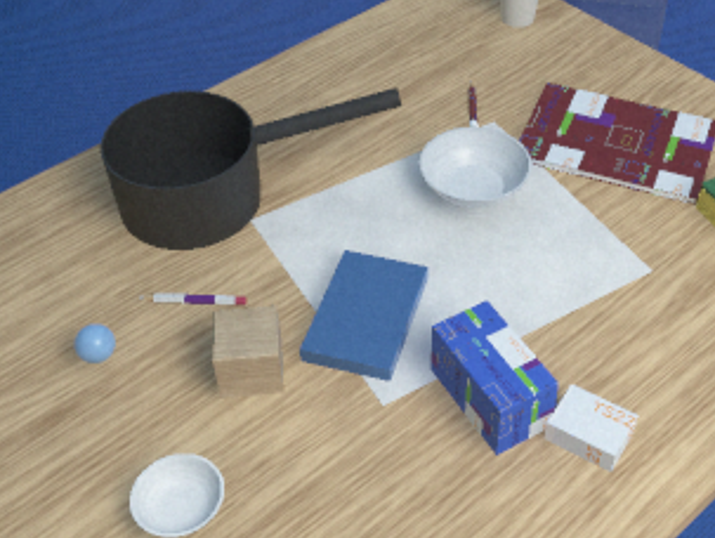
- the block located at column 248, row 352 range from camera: 100 centimetres
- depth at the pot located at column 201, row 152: 129 centimetres
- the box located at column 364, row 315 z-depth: 108 centimetres
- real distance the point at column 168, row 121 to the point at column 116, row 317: 26 centimetres
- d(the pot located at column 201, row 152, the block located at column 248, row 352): 37 centimetres
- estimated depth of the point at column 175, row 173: 126 centimetres
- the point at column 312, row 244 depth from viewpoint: 118 centimetres
